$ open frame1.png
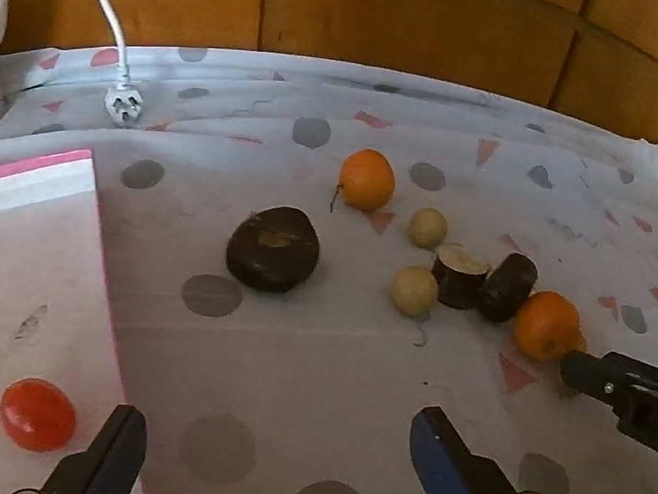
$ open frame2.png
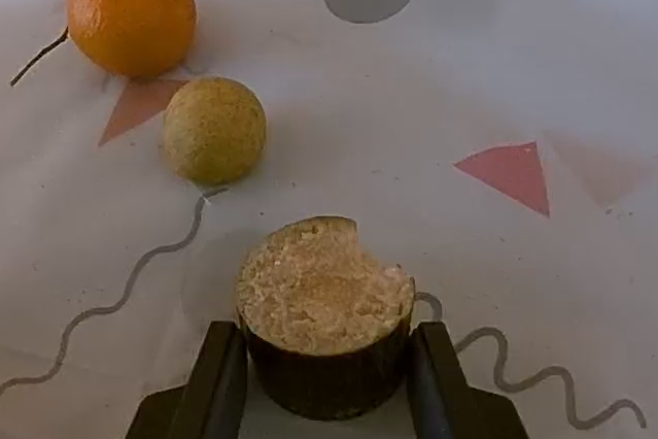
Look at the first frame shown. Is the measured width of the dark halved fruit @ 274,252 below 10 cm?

yes

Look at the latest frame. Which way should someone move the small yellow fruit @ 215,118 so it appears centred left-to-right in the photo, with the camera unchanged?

right

